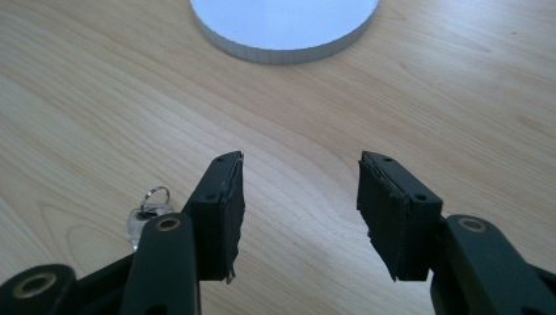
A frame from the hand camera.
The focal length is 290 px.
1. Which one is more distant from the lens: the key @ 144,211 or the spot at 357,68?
The spot at 357,68.
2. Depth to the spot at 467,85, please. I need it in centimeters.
21.6 cm.
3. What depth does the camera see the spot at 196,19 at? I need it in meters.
0.255 m.
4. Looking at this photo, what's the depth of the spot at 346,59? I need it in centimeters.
23.0 cm.
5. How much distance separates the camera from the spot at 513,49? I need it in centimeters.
22.9 cm.
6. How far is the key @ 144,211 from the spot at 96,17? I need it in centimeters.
20.2 cm.
